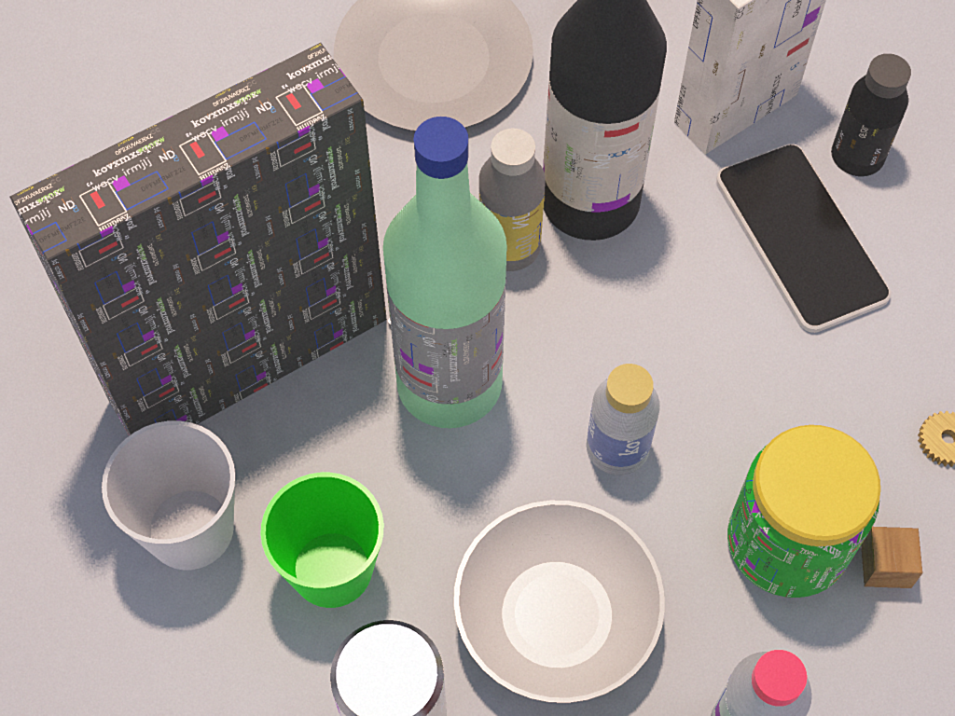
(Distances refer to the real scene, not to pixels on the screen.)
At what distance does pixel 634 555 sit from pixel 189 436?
303 millimetres

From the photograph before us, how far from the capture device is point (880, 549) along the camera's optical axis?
41.00 inches

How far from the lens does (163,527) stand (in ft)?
3.535

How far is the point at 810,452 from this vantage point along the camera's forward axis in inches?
38.92

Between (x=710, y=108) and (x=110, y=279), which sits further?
(x=710, y=108)

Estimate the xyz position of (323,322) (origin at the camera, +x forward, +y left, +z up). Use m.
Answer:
(1.101, 0.108, 0.025)

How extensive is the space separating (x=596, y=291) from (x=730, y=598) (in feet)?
0.822

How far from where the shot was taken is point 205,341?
103.1 cm

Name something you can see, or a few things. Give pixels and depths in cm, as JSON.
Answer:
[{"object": "jar", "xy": [804, 511], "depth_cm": 97.1}, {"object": "phone", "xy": [803, 238], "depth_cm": 117.7}]

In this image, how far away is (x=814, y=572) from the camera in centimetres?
100.9

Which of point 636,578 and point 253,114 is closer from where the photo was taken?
point 253,114

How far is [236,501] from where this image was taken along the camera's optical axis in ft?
3.578

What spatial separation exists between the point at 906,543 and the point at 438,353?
334 mm

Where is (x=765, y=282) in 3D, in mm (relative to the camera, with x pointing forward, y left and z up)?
(1169, -213, 56)

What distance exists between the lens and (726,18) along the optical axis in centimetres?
108.4

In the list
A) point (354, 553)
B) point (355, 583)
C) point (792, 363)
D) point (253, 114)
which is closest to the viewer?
point (253, 114)

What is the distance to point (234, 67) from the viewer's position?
1258mm

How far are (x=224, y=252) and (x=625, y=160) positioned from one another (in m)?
0.301
